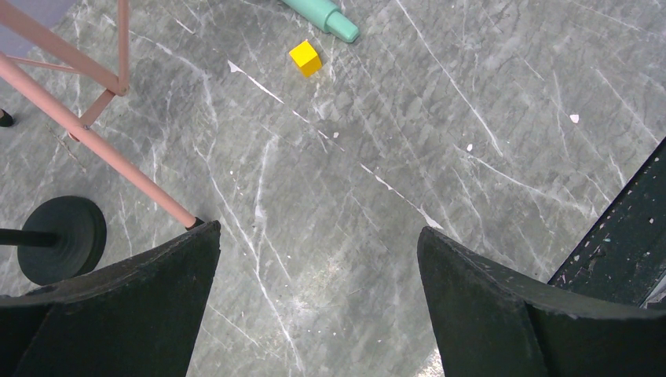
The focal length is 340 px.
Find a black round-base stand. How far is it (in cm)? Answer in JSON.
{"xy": [65, 224], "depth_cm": 39.8}
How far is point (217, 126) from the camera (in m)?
0.41
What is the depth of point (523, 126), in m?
0.35
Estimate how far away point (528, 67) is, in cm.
35.9
